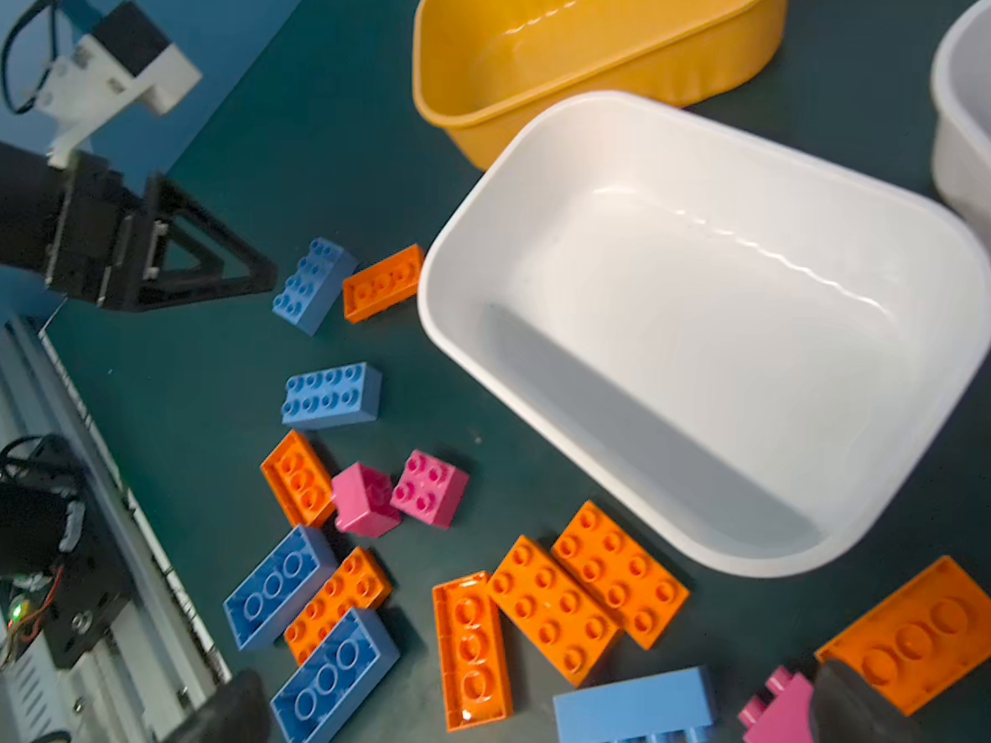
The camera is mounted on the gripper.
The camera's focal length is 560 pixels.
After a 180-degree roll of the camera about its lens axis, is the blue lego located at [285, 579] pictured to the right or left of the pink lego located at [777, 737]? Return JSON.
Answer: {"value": "right"}
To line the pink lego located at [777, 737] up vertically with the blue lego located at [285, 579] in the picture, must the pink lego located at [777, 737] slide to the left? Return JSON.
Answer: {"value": "yes"}
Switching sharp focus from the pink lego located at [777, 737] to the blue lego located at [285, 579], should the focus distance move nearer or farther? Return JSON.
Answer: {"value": "farther"}
